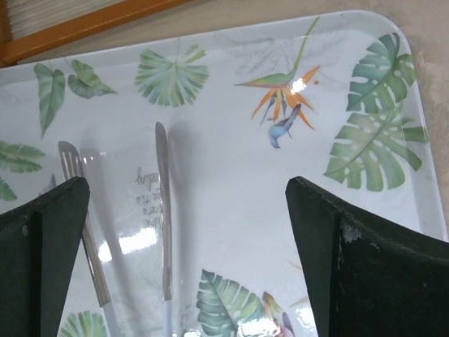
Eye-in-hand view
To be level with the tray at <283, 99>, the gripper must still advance 15.0 cm.
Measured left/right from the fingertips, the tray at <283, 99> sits 8.6 cm to the right.
